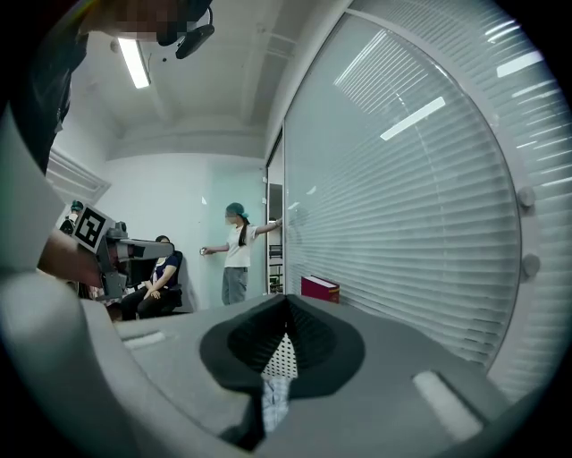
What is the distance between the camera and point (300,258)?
84.2 centimetres
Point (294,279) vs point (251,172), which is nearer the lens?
Point (294,279)
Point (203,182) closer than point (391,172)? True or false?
False
